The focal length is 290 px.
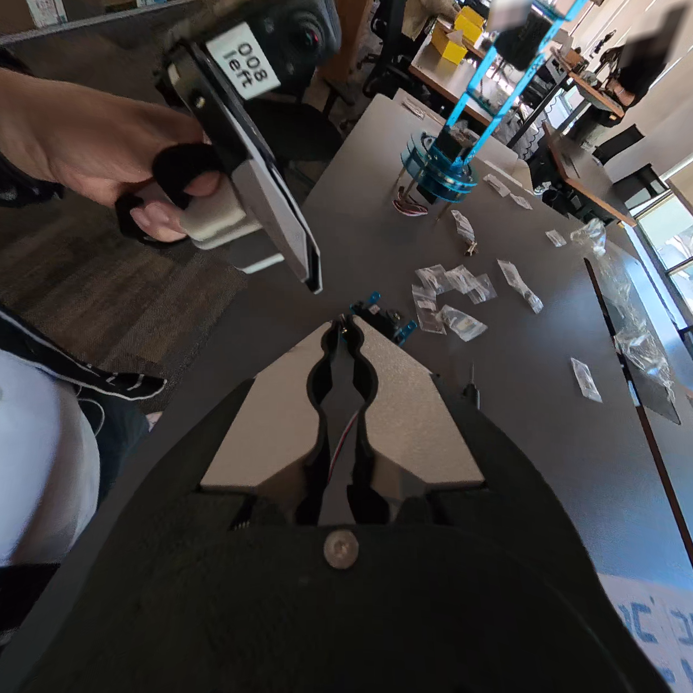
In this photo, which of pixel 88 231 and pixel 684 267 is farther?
pixel 684 267

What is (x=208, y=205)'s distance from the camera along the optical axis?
16.1cm

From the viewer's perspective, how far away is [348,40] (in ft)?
9.11

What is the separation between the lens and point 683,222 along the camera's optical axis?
3506 millimetres

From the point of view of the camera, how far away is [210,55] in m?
0.18

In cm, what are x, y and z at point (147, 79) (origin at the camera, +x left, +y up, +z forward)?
(137.3, 183.5, 200.2)

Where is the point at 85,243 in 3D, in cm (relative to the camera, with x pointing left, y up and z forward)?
(117.4, 46.2, 130.7)

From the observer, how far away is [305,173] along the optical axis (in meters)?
2.06

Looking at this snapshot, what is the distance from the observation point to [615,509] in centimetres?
33.2

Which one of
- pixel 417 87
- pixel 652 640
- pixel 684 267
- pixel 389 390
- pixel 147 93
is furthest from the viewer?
pixel 684 267

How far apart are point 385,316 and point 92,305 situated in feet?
4.73

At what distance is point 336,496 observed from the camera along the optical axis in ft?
0.72

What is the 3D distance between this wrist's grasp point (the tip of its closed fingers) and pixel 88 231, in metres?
1.76

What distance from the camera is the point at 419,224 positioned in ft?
1.49

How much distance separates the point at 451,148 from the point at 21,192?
45.3 cm

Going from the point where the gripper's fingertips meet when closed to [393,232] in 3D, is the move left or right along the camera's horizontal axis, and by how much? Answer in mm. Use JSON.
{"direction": "right", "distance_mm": 70}

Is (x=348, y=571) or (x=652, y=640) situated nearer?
(x=348, y=571)

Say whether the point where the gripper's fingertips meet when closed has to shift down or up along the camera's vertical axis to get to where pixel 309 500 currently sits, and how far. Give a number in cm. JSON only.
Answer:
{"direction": "down", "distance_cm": 12.4}

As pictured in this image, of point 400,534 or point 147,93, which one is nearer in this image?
point 400,534

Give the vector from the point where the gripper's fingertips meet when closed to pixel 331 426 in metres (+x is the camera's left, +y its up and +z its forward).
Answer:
(0.011, -0.081, 0.092)

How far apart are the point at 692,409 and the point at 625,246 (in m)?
4.48

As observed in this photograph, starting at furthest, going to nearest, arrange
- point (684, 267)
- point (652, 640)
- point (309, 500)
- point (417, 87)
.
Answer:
1. point (684, 267)
2. point (417, 87)
3. point (652, 640)
4. point (309, 500)

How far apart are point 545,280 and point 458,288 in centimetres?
24.5

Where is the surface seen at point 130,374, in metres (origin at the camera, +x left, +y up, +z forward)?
(0.638, -0.082, 0.858)

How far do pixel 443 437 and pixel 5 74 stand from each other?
28.4 centimetres

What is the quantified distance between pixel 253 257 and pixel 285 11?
13.9cm

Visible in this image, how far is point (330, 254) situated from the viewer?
34.3 centimetres
